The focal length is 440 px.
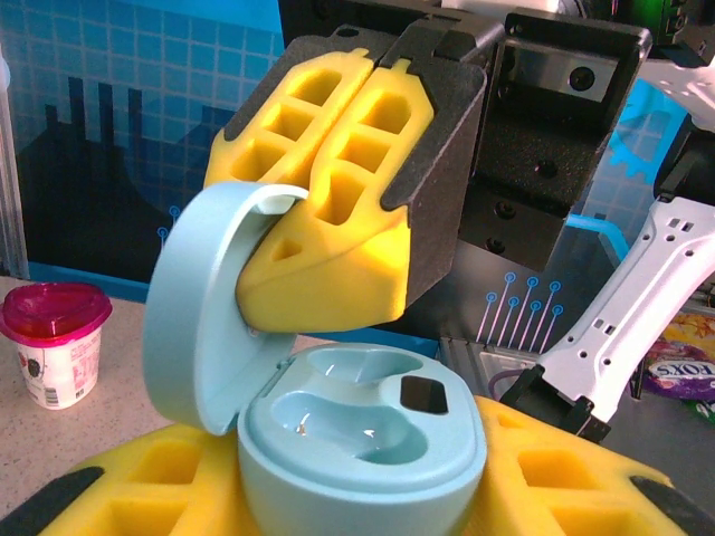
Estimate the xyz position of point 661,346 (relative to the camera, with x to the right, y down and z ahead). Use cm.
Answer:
(50.3, 13.1, 71.1)

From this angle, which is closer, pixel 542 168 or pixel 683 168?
pixel 542 168

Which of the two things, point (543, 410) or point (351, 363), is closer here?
point (351, 363)

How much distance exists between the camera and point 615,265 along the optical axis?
65.9cm

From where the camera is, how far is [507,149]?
118mm

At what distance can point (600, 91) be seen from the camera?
10.1cm

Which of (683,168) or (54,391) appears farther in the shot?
(54,391)

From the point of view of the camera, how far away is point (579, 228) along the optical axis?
0.641m

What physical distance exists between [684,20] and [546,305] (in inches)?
22.21

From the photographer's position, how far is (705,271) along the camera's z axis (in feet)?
1.148

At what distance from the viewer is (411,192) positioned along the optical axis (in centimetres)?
8.1

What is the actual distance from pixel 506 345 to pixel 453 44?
691 millimetres

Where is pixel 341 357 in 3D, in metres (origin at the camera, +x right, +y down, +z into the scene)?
(-0.003, 0.019, 0.094)

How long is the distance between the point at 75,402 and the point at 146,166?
35.6cm

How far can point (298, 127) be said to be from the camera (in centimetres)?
10.0

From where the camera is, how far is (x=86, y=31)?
0.587 m

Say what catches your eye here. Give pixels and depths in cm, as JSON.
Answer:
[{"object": "pale blue charging case", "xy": [363, 430], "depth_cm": 6.9}, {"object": "magenta-lidded cup", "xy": [55, 342], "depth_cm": 40.0}]

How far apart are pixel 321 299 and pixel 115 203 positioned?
0.711 metres
